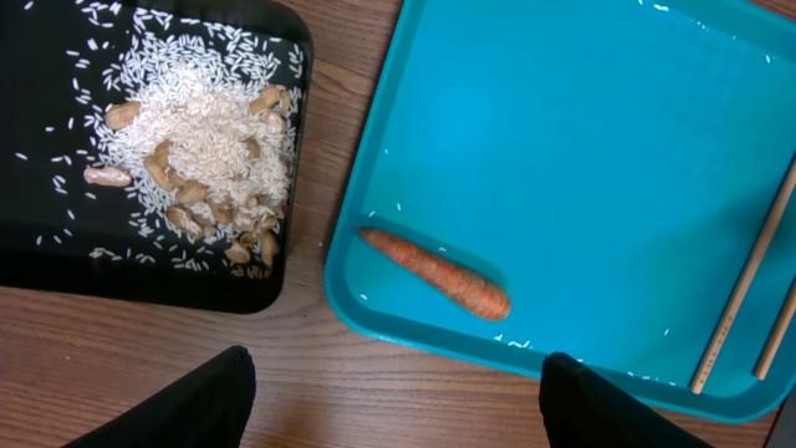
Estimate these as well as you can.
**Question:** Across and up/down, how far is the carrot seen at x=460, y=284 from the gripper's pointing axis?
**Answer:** Move 4.4 centimetres to the right and 9.0 centimetres down.

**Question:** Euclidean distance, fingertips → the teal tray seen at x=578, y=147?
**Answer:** 25.7 centimetres.

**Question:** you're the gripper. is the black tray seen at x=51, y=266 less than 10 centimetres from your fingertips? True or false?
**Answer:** False

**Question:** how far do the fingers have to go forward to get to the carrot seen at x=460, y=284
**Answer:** The carrot seen at x=460, y=284: 16.7 centimetres.

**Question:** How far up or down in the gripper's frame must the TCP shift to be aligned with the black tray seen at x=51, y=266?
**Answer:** Go 7.2 centimetres down.

